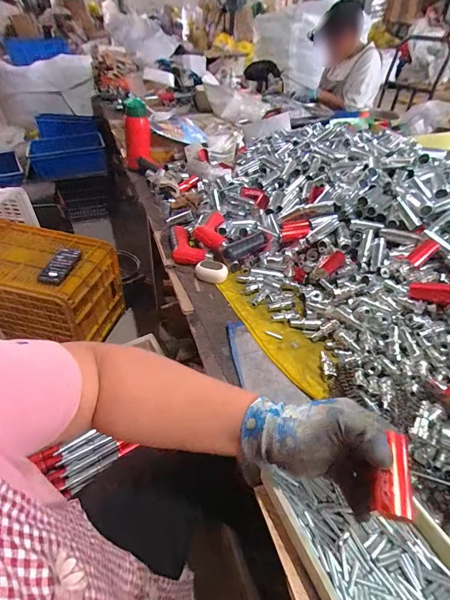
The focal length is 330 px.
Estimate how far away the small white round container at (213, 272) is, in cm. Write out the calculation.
Opposite edges: (194, 272), (228, 272)
True size ~ 6.8 cm
Apparent size = 228 - 194 = 34 px
Depth = focal length * true size / apparent size = 330 * 6.8 / 34 = 66.0 cm
